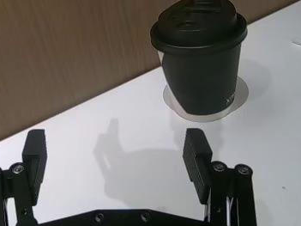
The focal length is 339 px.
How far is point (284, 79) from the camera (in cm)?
37.8
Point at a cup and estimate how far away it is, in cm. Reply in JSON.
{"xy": [200, 56], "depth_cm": 29.3}
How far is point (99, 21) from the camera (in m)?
0.398
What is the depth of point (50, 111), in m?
0.414
